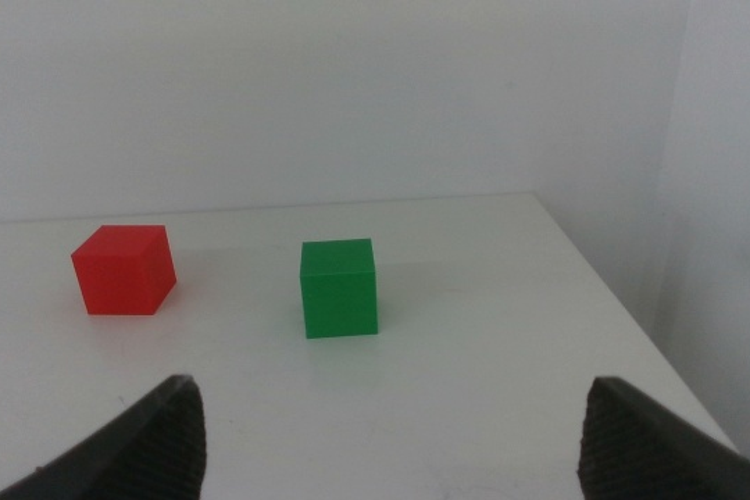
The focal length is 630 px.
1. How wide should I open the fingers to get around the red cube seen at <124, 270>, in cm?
7.3 centimeters
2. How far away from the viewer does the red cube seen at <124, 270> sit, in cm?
46.3 centimeters
